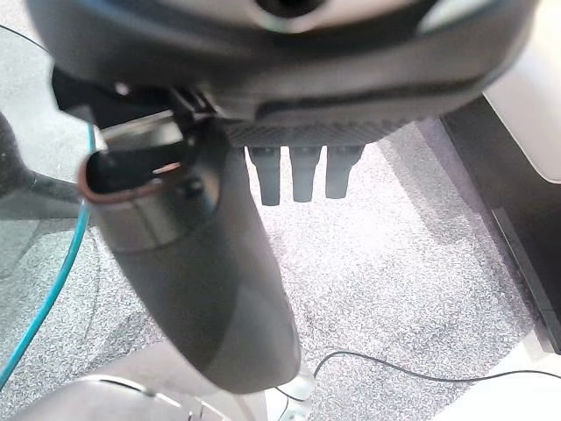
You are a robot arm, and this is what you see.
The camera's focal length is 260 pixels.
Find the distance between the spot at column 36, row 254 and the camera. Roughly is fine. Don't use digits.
Five hundred fifty-two millimetres
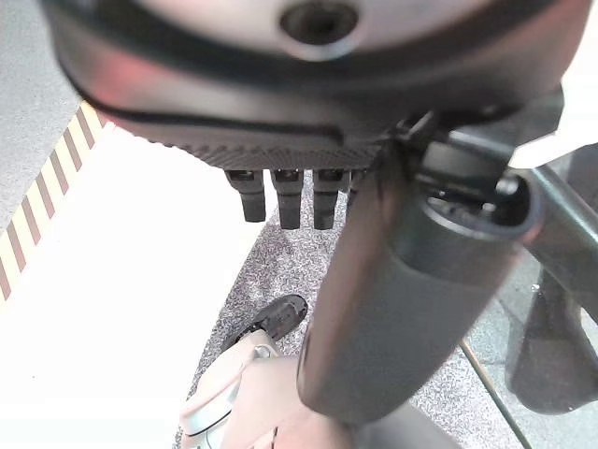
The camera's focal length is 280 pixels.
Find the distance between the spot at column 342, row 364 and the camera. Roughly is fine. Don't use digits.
Seventy-one millimetres
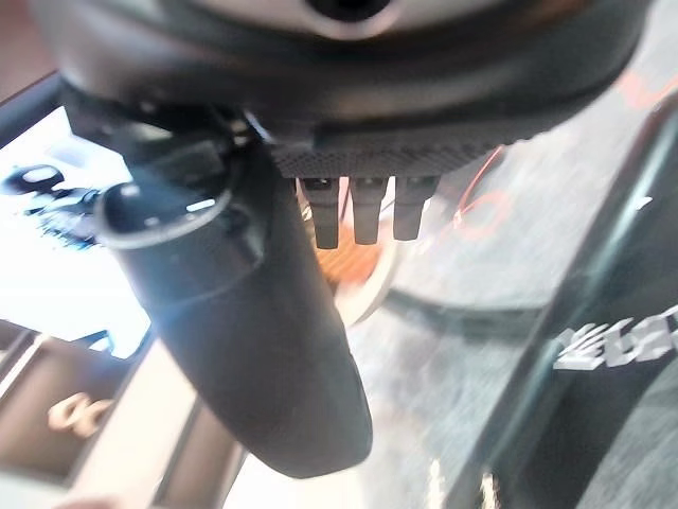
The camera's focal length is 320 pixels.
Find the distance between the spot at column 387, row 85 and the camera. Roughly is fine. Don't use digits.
Forty-six millimetres
